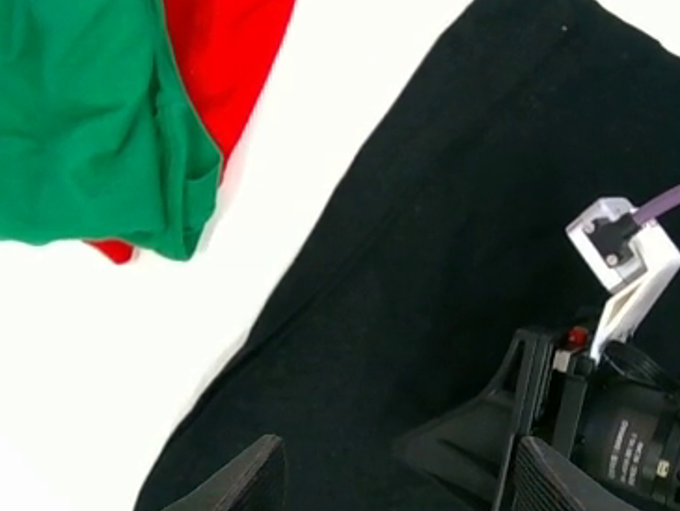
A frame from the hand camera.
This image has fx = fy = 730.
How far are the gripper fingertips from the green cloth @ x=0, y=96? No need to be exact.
~33cm
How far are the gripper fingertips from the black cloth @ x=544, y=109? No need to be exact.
~37cm
